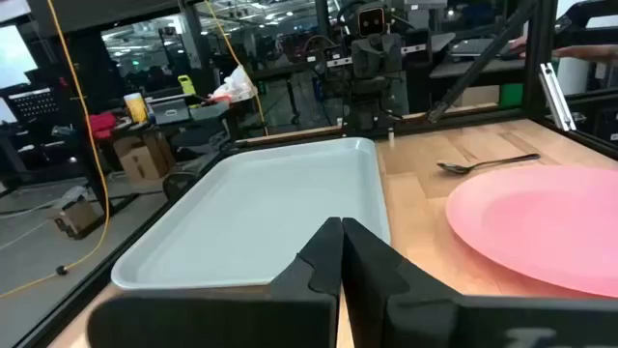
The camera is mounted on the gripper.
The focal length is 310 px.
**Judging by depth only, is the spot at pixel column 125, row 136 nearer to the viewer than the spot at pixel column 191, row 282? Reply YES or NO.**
NO

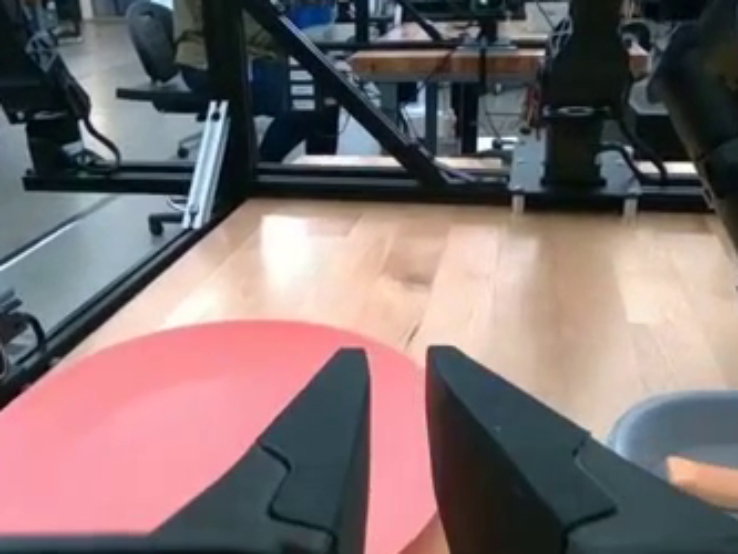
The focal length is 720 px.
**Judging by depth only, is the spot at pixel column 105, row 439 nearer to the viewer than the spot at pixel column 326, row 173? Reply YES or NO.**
YES

